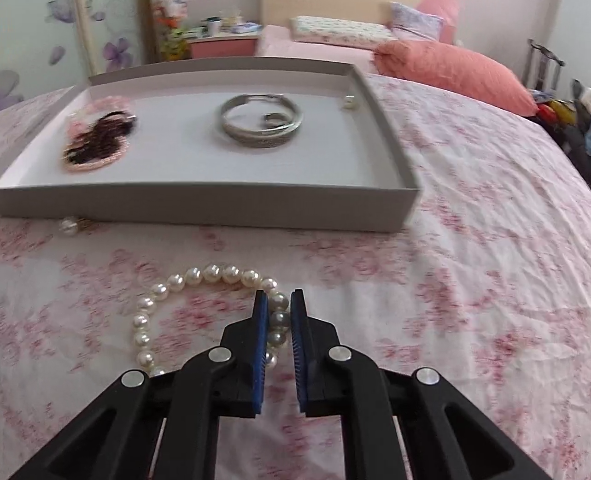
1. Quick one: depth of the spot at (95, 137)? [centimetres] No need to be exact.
Roughly 19cm from the viewpoint.
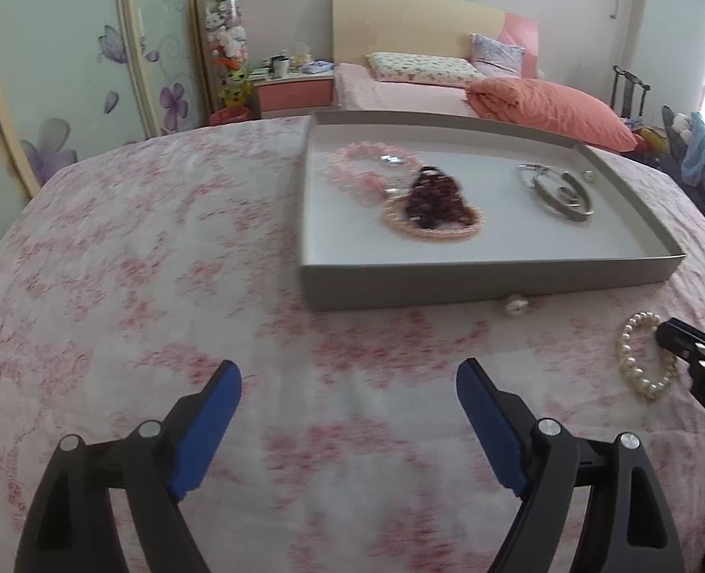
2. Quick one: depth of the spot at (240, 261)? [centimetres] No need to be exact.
Roughly 19cm from the viewpoint.
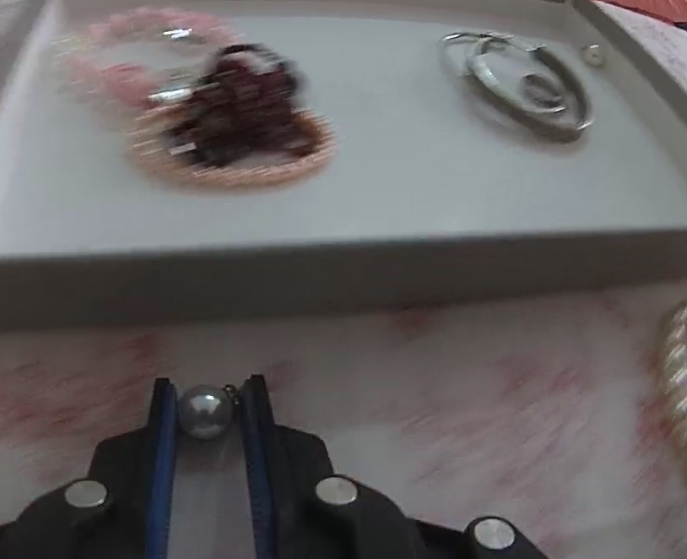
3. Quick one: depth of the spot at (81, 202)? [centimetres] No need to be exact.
Roughly 16cm from the viewpoint.
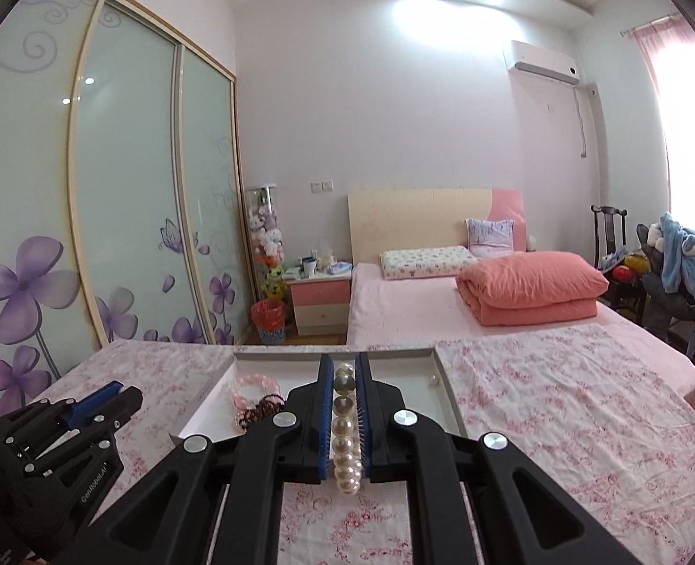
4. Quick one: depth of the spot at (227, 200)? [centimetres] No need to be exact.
Roughly 205cm from the viewpoint.
